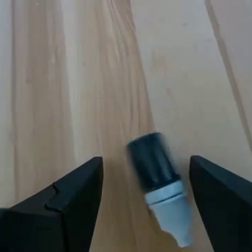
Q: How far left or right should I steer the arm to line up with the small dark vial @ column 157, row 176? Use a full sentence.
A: Laterally, the small dark vial @ column 157, row 176 lies away from the gripper tips by 0.3 centimetres to the right.
